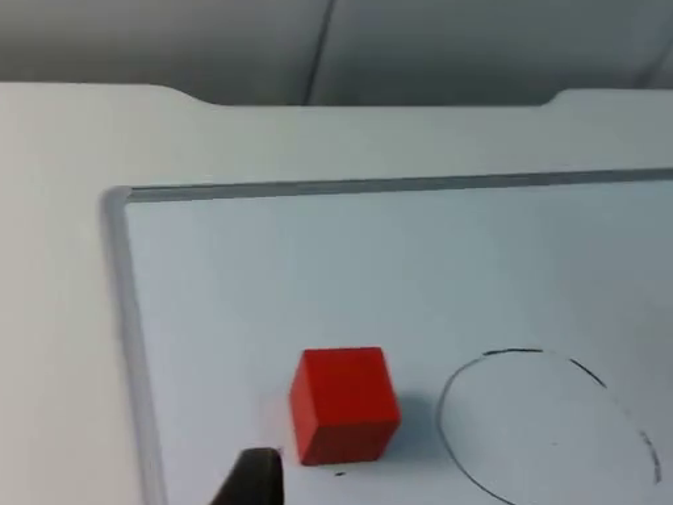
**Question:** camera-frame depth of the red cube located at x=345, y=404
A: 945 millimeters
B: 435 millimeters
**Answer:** B

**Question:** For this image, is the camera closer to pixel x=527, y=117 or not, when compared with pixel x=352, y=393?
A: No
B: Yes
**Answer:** A

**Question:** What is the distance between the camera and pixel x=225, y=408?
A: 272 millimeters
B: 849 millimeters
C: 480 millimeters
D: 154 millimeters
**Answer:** C

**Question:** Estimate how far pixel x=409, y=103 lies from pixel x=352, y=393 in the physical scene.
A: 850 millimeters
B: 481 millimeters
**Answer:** B

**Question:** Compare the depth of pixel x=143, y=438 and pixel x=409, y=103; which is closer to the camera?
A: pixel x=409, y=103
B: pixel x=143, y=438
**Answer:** B

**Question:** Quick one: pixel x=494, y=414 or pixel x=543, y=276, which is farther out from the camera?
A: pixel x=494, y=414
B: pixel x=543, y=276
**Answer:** B

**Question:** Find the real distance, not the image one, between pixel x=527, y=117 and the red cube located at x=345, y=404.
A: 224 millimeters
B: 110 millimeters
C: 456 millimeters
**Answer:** C

